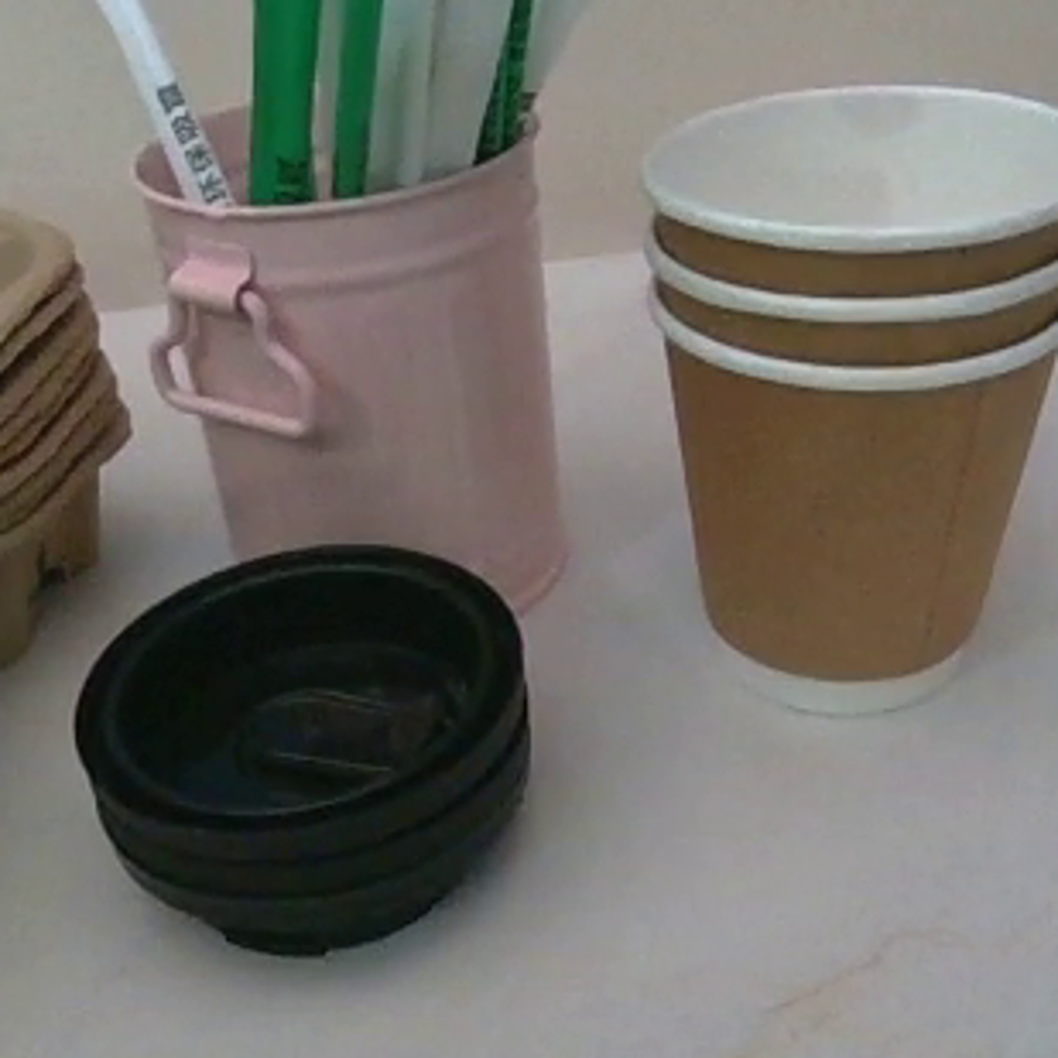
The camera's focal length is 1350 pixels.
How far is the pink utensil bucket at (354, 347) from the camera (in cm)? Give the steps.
True size: about 9.1 cm
Edges: (161, 391), (547, 361)
Size in pixels = sqrt((547 - 161)^2 + (391 - 361)^2) = 387 px
Depth = focal length * true size / size in pixels = 1350 * 9.1 / 387 = 31.7 cm
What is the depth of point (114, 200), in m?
0.55
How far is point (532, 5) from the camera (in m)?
0.26
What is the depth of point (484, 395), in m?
0.31
